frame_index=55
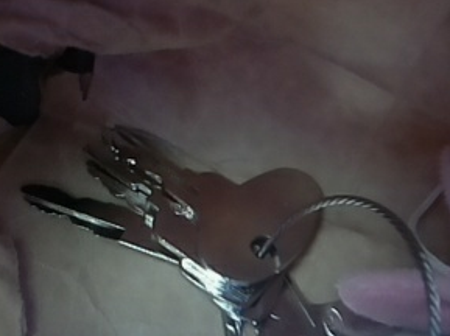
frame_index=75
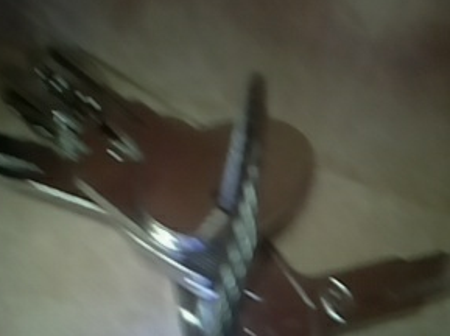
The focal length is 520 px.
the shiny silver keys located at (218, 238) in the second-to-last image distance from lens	118 millimetres
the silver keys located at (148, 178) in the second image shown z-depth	85 millimetres
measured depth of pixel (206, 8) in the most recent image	94 millimetres
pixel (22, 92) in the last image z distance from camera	91 millimetres
